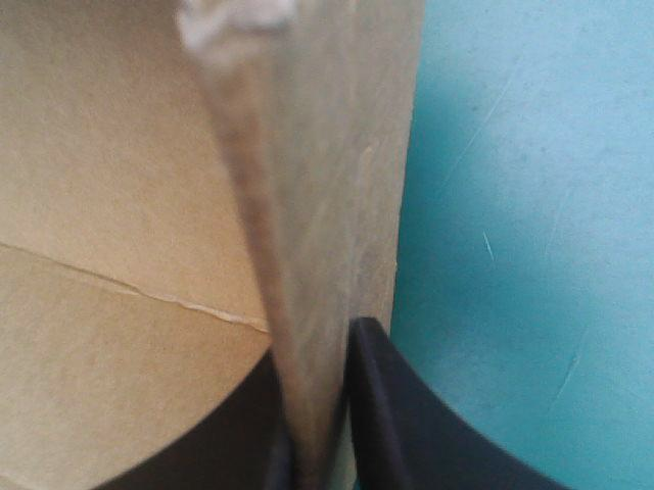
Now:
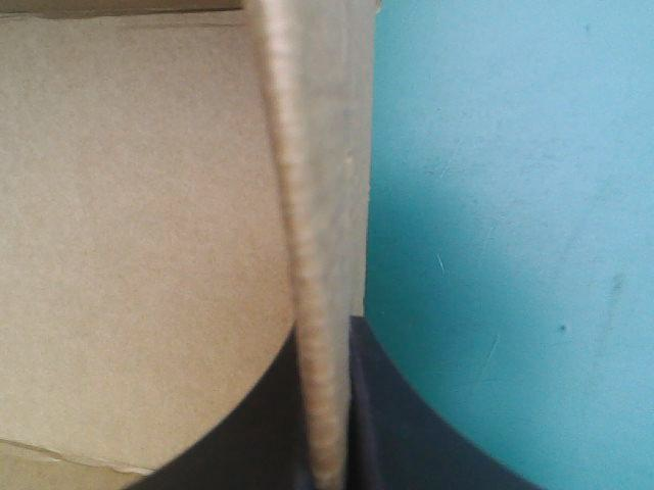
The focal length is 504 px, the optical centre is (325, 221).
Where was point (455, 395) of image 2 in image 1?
[493, 428]
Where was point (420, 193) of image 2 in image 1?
[445, 134]
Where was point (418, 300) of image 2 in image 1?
[440, 292]
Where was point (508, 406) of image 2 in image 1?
[572, 447]
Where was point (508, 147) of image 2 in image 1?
[584, 59]
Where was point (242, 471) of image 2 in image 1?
on the gripper
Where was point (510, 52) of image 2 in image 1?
out of view
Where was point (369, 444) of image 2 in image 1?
on the gripper
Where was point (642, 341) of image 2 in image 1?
out of view
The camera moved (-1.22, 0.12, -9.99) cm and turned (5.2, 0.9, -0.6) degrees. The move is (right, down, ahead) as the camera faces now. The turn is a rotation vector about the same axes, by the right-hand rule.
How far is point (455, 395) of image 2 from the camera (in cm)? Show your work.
Match in image 1: (493, 428)
Lens distortion: small
Without the rotation = (493, 428) rotated by (-5.2, -0.9, 0.6) degrees = (489, 484)
Parallax in y = 484 - 395 = 89 px
Pixels from centre = 484 - 221 = 263 px
Depth = (focal length × move down - pixels from centre × move ahead) / parallax = (504 × 0.12 - 263 × (-9.99)) / 89 = (60.48 - (-2627.37)) / 89 = 2687.85 / 89 = 30.2 cm
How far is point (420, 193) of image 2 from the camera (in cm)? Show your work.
Match in image 1: (445, 134)
Lens distortion: small
Without the rotation = (445, 134) rotated by (-5.2, -0.9, 0.6) degrees = (436, 182)
Parallax in x = 436 - 420 = 16 px
Pixels from centre = 436 - 325 = 111 px
Depth = (focal length × move right - pixels from centre × move ahead) / parallax = (504 × (-1.22) - 111 × (-9.99)) / 16 = (-614.88 - (-1108.89)) / 16 = 494.01 / 16 = 30.9 cm
